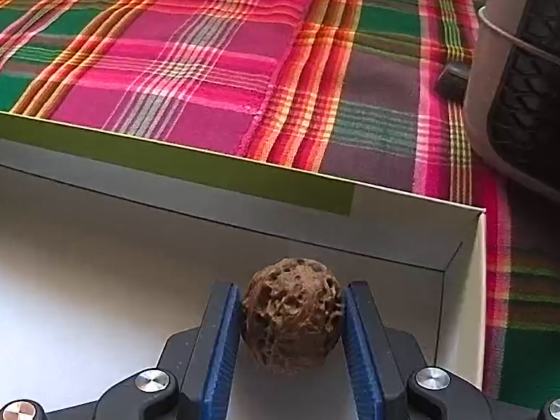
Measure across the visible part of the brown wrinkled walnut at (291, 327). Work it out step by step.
True span: about 3.0 cm
Edges: (291, 258), (291, 372)
Span in pixels = 372 - 258 = 114 px
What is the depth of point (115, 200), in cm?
15.9
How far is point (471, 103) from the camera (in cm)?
15.6
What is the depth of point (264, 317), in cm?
10.5
